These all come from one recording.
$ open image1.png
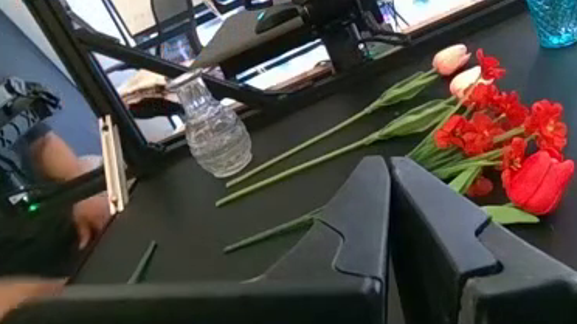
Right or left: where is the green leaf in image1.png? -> right
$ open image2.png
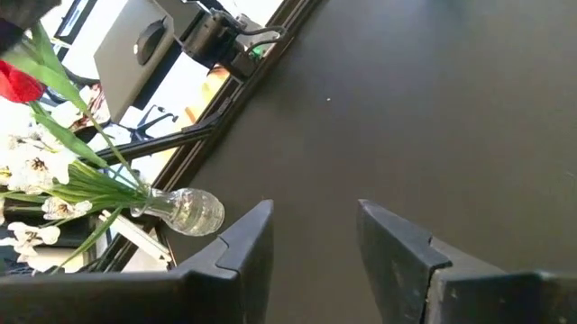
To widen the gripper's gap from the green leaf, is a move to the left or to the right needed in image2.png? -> right
